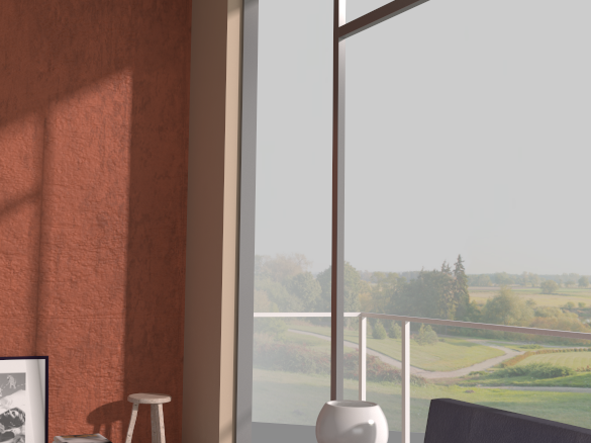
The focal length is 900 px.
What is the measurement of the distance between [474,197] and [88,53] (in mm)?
16987

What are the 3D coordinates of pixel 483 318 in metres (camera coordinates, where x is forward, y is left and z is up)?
(21.06, -4.31, -2.21)

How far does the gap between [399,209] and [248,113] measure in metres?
16.9

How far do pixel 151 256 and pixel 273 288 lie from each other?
1697 centimetres

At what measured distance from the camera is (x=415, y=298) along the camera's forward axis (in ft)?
70.2

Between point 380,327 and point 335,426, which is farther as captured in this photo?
point 380,327

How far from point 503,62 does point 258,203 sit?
22.3 ft

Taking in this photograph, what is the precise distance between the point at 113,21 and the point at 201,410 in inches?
90.8

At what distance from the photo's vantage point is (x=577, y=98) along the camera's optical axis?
2087cm

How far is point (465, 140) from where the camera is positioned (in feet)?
70.1

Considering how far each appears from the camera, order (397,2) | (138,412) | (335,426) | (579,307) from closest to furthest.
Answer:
1. (335,426)
2. (397,2)
3. (138,412)
4. (579,307)

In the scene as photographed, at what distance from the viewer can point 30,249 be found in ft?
16.2

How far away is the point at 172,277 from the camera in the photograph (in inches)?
209

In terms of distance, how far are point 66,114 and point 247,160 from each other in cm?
110

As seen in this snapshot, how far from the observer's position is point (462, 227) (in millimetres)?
21272

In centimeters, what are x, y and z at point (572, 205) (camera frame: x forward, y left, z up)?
(2077, -627, 37)

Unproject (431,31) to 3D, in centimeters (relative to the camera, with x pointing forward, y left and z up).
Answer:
(2169, -329, 458)

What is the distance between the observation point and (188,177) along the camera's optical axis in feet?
17.6

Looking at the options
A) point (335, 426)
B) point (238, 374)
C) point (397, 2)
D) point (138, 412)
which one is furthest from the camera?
point (138, 412)

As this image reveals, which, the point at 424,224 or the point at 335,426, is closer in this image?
the point at 335,426

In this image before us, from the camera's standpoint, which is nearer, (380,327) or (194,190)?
(194,190)

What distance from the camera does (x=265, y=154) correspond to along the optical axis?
22408 mm

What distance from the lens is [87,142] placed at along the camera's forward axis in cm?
511
